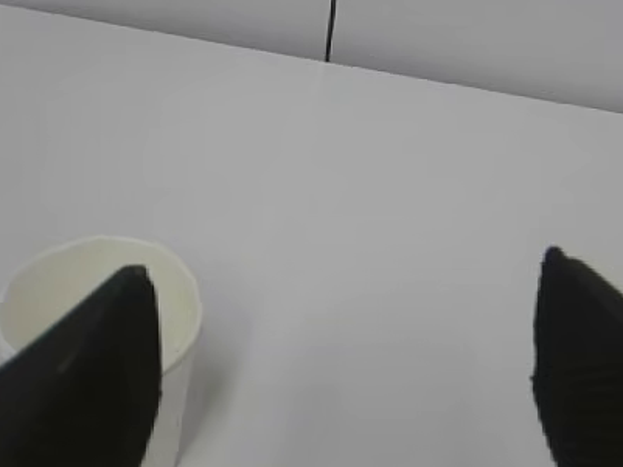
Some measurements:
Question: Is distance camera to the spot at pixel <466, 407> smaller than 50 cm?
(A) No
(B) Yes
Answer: (B)

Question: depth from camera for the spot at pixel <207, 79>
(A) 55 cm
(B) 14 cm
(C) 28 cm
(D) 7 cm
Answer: (A)

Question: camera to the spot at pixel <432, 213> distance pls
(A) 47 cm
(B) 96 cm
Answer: (A)

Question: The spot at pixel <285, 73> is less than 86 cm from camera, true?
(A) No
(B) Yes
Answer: (B)

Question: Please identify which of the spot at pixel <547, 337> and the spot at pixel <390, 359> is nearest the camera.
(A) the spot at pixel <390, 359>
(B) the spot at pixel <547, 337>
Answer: (B)

